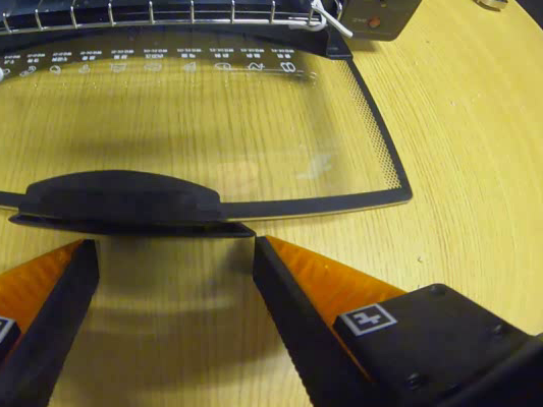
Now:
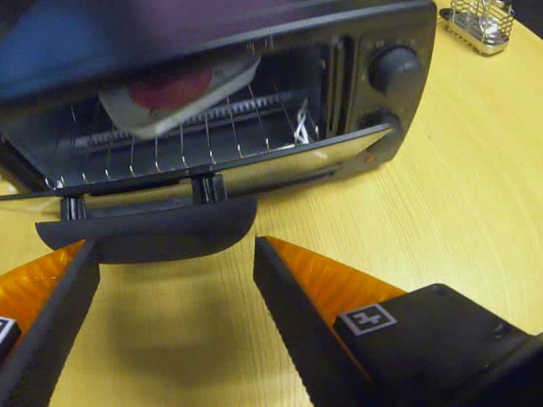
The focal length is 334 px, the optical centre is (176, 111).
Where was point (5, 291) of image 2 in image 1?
on the gripper
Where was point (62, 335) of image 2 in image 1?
on the gripper
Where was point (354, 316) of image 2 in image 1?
on the gripper
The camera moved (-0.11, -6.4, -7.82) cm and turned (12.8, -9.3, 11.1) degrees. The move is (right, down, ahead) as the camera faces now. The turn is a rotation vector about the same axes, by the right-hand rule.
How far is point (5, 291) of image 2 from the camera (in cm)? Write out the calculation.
In image 1: it moves with the camera, so can't triangulate
Depth ≈ 9.2 cm
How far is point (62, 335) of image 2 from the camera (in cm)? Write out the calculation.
In image 1: it moves with the camera, so can't triangulate
Depth ≈ 8.3 cm
